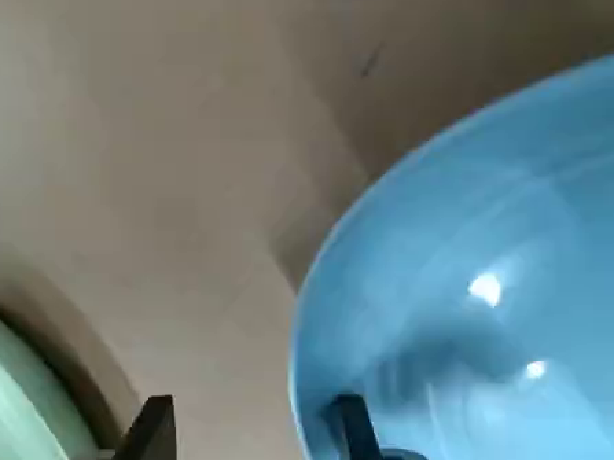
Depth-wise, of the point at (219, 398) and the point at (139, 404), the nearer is the point at (219, 398).
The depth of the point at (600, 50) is 9.5 cm.
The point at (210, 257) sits 18.4 cm from the camera.
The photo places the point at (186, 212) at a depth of 18.0 cm.
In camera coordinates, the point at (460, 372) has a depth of 13.3 cm.
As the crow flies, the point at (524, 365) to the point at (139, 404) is 21.1 cm.
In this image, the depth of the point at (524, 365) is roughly 12.4 cm.
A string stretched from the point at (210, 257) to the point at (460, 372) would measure 9.2 cm.
